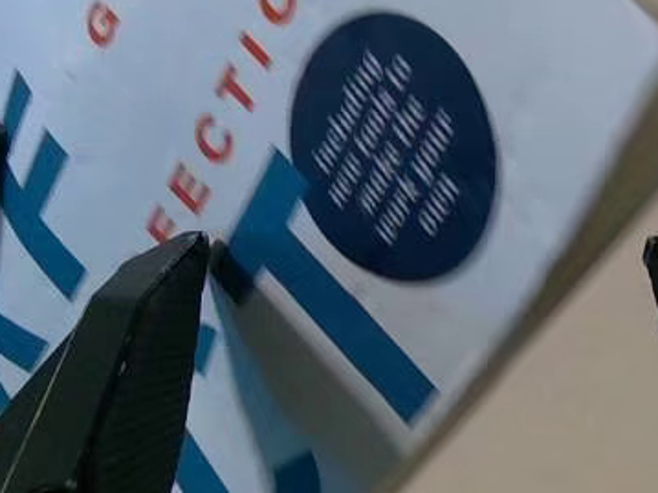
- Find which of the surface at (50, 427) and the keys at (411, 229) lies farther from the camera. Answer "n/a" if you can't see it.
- n/a
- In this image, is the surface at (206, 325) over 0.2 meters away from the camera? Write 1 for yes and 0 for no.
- 0
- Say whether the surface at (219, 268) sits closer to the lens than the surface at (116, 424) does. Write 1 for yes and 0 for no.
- 0
